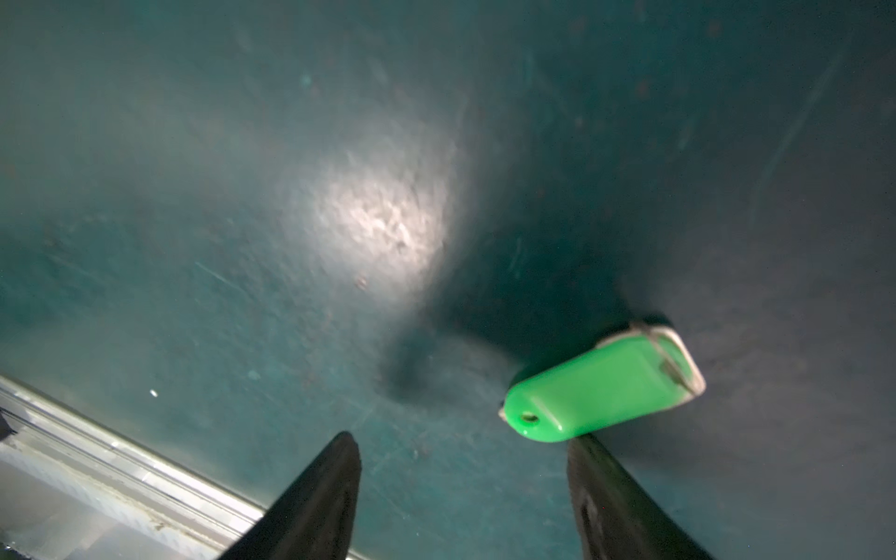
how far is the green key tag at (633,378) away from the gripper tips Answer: 5.3 cm.
